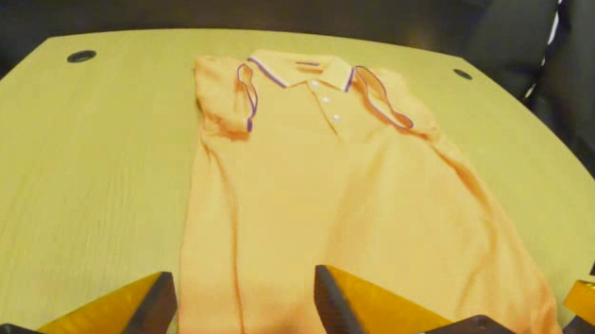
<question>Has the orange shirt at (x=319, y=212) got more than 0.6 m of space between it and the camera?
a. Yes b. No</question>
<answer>b.</answer>
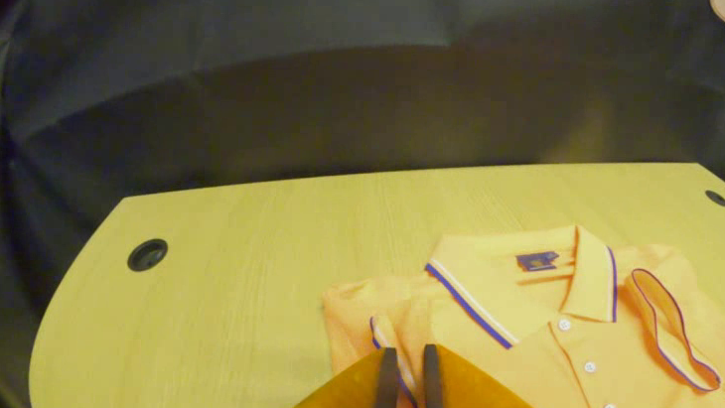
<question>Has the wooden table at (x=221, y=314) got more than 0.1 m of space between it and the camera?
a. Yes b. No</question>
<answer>a.</answer>
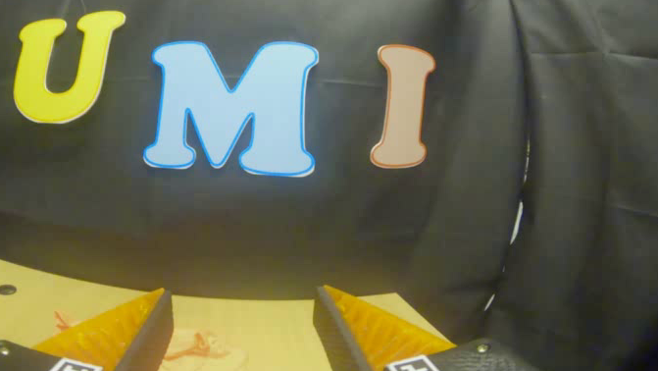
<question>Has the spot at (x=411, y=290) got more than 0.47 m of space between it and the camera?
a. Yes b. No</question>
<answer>a.</answer>
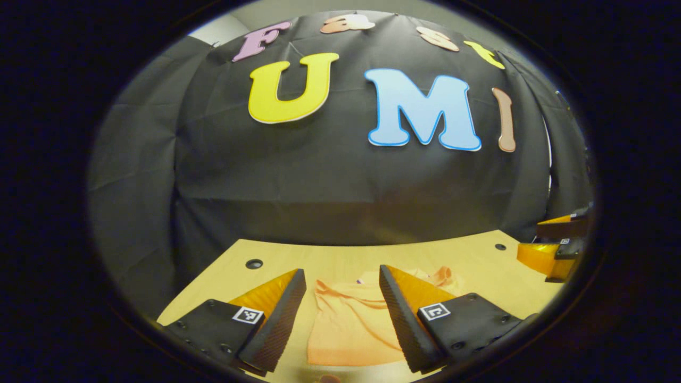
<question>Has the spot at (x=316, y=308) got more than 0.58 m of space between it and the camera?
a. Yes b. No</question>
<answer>b.</answer>
